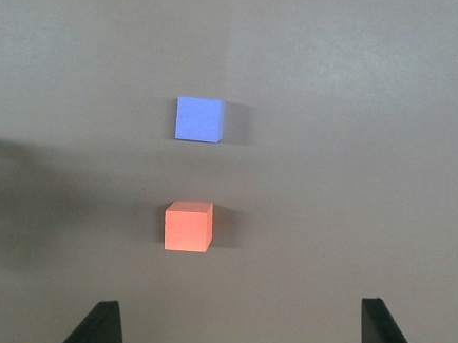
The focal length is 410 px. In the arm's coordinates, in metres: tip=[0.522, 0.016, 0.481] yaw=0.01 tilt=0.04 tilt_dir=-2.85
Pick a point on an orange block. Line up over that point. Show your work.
Orange block: pixel (187, 218)
Going straight down, the gripper lands at: (271, 156)
Offset right in the image ≈ -0.123 m
Offset up in the image ≈ -0.084 m
Image right, in the arm's axes = (cos(yaw), sin(yaw)) = (cos(0.01), sin(0.01)) = (1.000, 0.010)
Image up, in the arm's axes = (-sin(yaw), cos(yaw)) = (-0.010, 1.000)
Move = offset right × image right + offset up × image up = -0.123 × (1.000, 0.010) + (-0.084) × (-0.010, 1.000) = (-0.122, -0.085) m
Goal = tip + move = (0.522, 0.016) + (-0.122, -0.085) = (0.400, -0.069) m
Distance to move = √((-0.122)² + (-0.085)²) = 0.149 m
Lined up already (within 0.02 m)? 0.149 ≥ 0.02, so no
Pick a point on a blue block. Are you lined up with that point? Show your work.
Blue block: pixel (198, 114)
Going straight down, the gripper lands at: (271, 156)
Offset right in the image ≈ -0.099 m
Offset up in the image ≈ 0.068 m
Image right, in the arm's axes = (cos(yaw), sin(yaw)) = (cos(0.01), sin(0.01)) = (1.000, 0.010)
Image up, in the arm's axes = (-sin(yaw), cos(yaw)) = (-0.010, 1.000)
Move = offset right × image right + offset up × image up = -0.099 × (1.000, 0.010) + 0.068 × (-0.010, 1.000) = (-0.100, 0.067) m
Goal = tip + move = (0.522, 0.016) + (-0.100, 0.067) = (0.422, 0.083) m
Distance to move = √((-0.100)² + 0.067²) = 0.120 m
Lined up (within 0.02 m)? 0.120 ≥ 0.02, so no
